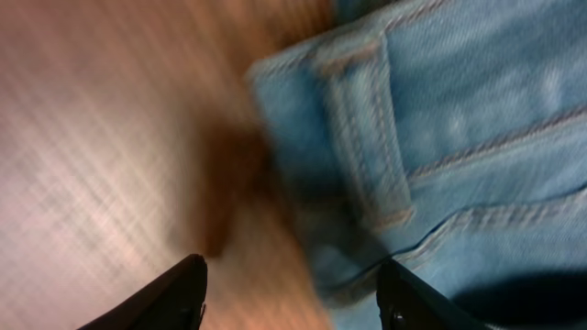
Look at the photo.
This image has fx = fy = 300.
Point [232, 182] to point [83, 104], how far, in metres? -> roughly 0.046 metres
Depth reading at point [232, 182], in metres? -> roughly 0.095 metres
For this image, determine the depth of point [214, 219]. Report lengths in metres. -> roughly 0.098 metres
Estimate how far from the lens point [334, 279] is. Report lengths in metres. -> roughly 0.104 metres
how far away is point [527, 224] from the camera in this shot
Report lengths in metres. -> roughly 0.089 metres
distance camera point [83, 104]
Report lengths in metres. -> roughly 0.081 metres
